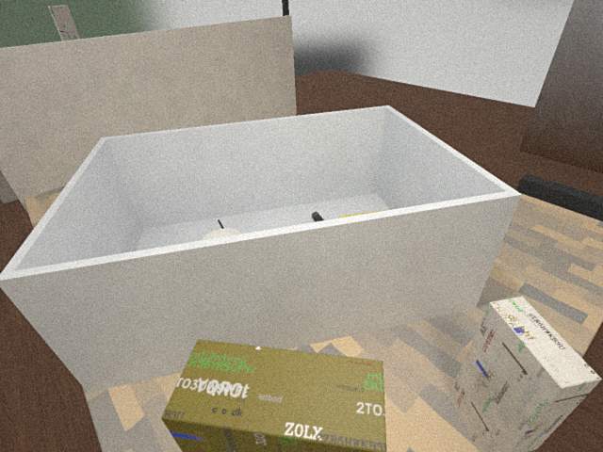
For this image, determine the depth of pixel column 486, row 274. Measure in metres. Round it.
0.50

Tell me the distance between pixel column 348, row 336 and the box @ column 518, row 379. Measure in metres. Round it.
0.25

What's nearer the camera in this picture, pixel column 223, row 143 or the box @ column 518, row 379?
box @ column 518, row 379

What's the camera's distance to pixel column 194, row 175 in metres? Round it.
0.72

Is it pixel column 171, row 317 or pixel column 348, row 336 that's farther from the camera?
pixel column 348, row 336

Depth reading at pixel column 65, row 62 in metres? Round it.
0.85

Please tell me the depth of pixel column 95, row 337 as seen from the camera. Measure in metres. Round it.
0.41

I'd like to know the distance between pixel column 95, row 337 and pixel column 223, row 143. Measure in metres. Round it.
0.43

